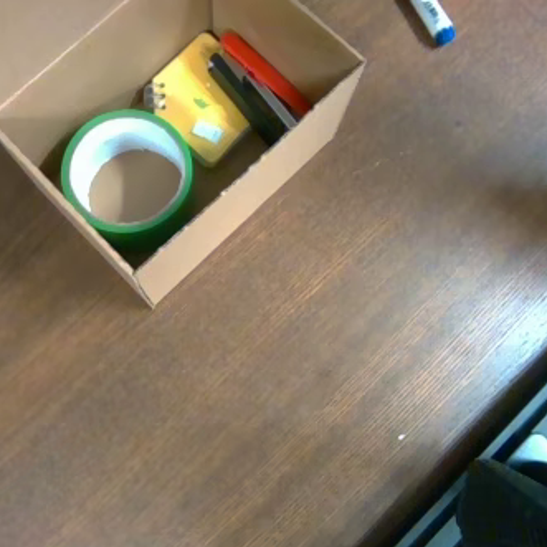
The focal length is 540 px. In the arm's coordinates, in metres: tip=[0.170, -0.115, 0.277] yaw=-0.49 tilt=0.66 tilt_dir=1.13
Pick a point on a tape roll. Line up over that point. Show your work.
Tape roll: at (126, 131)
Going straight down, the gripper lands at: (219, 427)
Offset right in the image ≈ -0.066 m
Offset up in the image ≈ 0.206 m
Image right, in the arm's axes = (cos(yaw), sin(yaw)) = (cos(-0.49), sin(-0.49)) = (0.882, -0.471)
Image up, in the arm's axes = (-sin(yaw), cos(yaw)) = (0.471, 0.882)
Move = offset right · image right + offset up · image up = -0.066 · (0.882, -0.471) + 0.206 · (0.471, 0.882) = (0.039, 0.213) m
Target = tip + move = (0.170, -0.115) + (0.039, 0.213) = (0.209, 0.098) m
Length of the move = √(0.039² + 0.213²) = 0.217 m
Lined up before moving (within 0.02 m)? 0.217 ≥ 0.02, so no
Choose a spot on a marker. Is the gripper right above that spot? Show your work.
Marker: at (433, 23)
Going straight down, the gripper lands at: (219, 427)
Offset right in the image ≈ 0.169 m
Offset up in the image ≈ 0.310 m
Image right, in the arm's axes = (cos(yaw), sin(yaw)) = (cos(-0.49), sin(-0.49)) = (0.882, -0.471)
Image up, in the arm's axes = (-sin(yaw), cos(yaw)) = (0.471, 0.882)
Move = offset right · image right + offset up · image up = 0.169 · (0.882, -0.471) + 0.310 · (0.471, 0.882) = (0.295, 0.194) m
Target = tip + move = (0.170, -0.115) + (0.295, 0.194) = (0.465, 0.079) m
Length of the move = √(0.295² + 0.194²) = 0.353 m
Lined up (within 0.02 m)? 0.353 ≥ 0.02, so no
